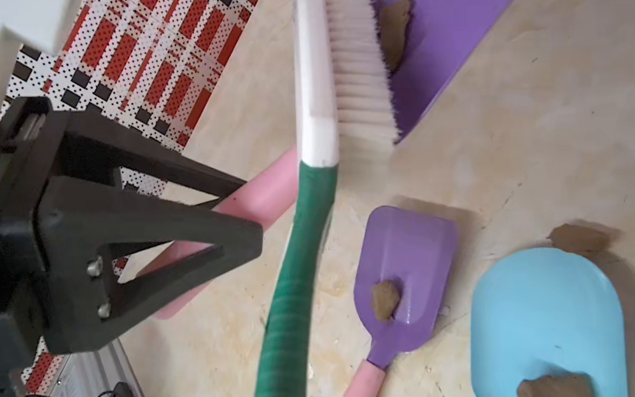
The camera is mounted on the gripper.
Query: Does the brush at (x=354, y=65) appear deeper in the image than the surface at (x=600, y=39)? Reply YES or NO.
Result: NO
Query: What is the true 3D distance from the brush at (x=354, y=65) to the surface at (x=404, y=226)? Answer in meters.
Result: about 0.187 m
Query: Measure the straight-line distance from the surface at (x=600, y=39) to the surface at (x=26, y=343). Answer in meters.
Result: about 0.344 m
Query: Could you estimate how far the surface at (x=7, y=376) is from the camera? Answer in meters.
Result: about 0.133 m
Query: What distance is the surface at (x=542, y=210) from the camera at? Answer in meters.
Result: about 0.273 m
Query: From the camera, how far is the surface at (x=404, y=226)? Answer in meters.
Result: about 0.309 m
